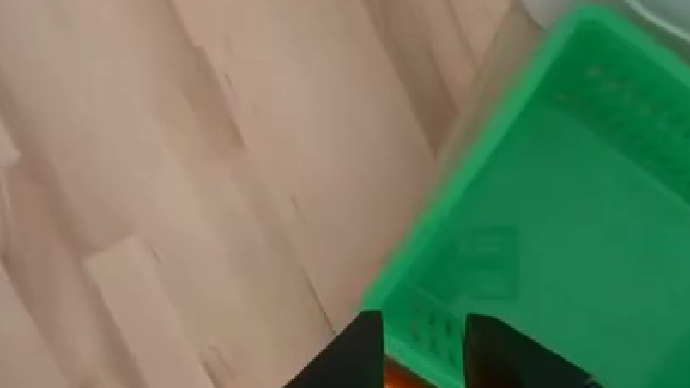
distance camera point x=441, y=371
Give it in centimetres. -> approx. 15.6 centimetres
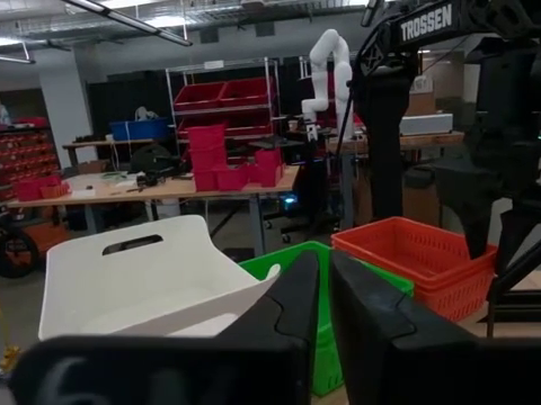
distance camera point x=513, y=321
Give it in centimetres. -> approx. 57.7 centimetres
